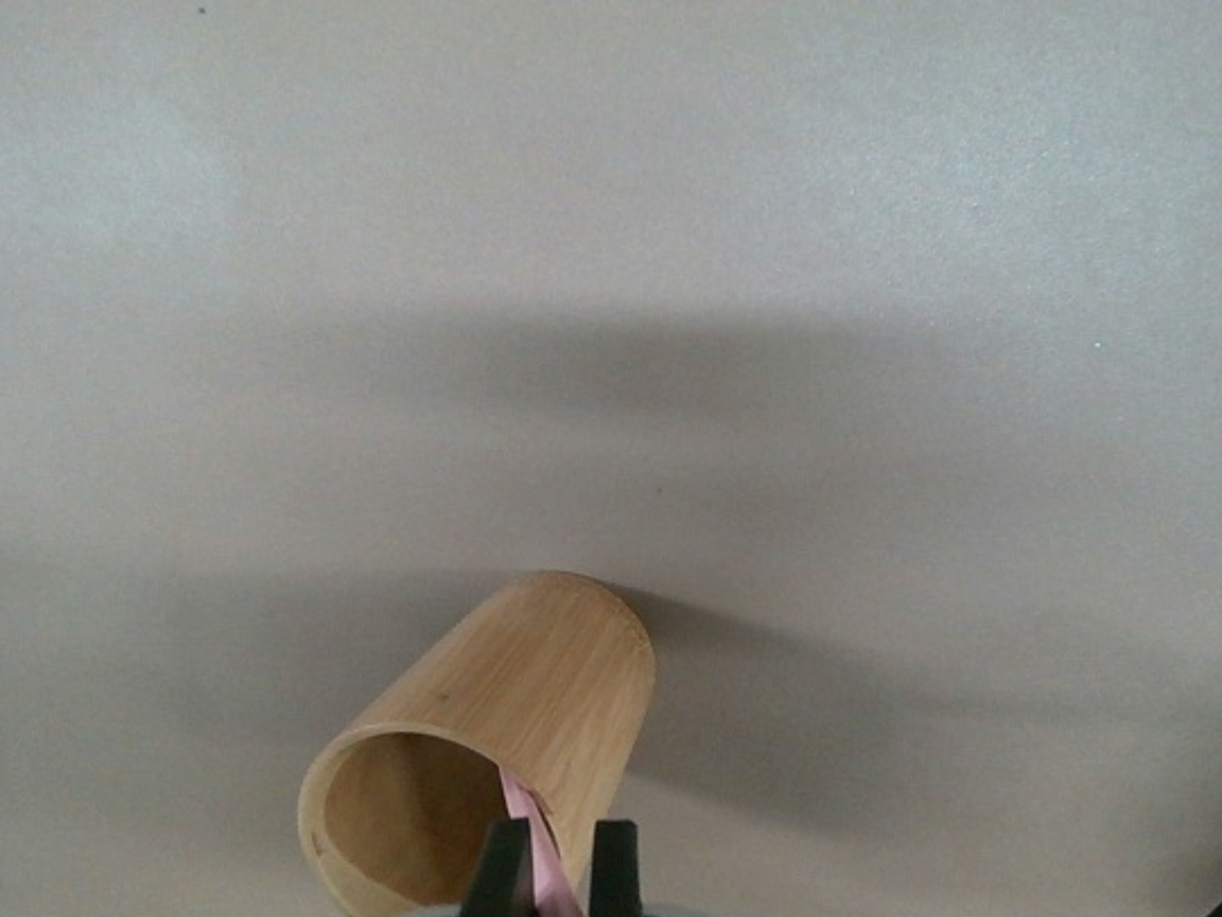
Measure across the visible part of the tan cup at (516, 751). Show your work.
Physical span ≈ 14.1 cm
Endpoints: (347, 912), (644, 631)
Span in the image = √((644 - 347)² + (912 - 631)²) = 409 px
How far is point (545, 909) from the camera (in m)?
0.161
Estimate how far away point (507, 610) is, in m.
0.310
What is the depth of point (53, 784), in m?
0.450
